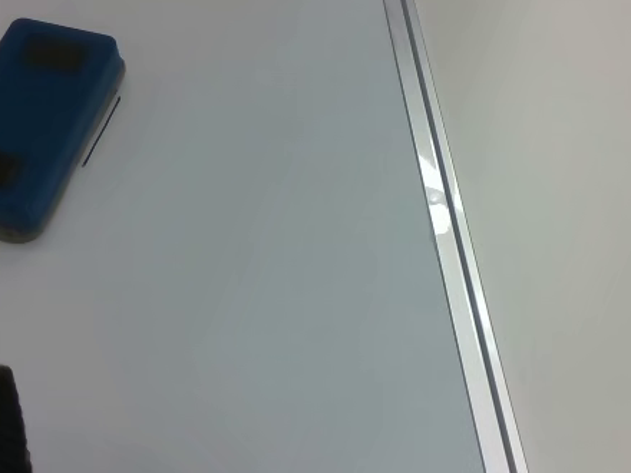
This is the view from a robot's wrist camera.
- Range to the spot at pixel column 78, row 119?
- 17.0 inches.
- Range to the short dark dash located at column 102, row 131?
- 18.4 inches.
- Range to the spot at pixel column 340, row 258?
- 16.3 inches.
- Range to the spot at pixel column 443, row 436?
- 14.1 inches.
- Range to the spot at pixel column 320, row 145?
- 18.1 inches.
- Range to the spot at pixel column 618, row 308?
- 15.5 inches.
